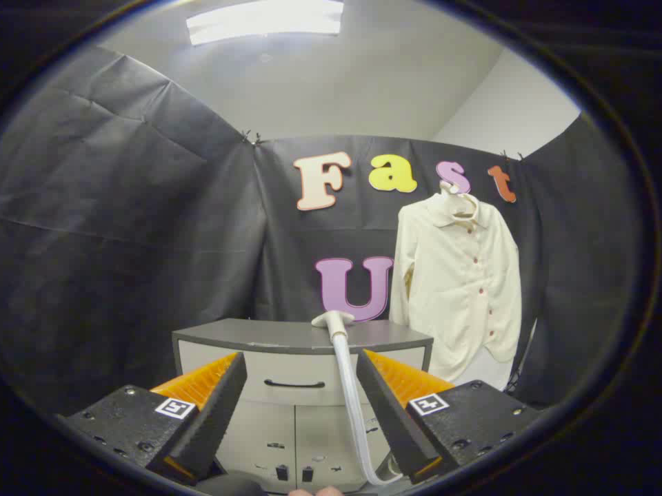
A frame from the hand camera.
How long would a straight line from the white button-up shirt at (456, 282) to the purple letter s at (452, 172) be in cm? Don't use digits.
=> Eighty-five centimetres
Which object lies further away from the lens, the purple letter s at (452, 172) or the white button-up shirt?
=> The purple letter s
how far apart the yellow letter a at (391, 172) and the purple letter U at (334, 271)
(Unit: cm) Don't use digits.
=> Sixty-three centimetres
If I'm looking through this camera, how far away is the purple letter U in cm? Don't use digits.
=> Ninety-three centimetres
